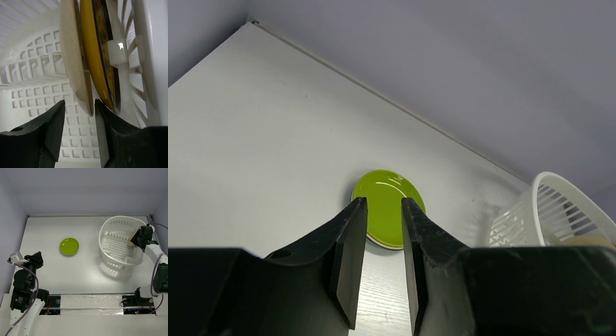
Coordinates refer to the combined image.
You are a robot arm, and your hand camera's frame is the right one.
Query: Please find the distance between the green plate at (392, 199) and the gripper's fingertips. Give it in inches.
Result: Around 14.9 inches, I'd say.
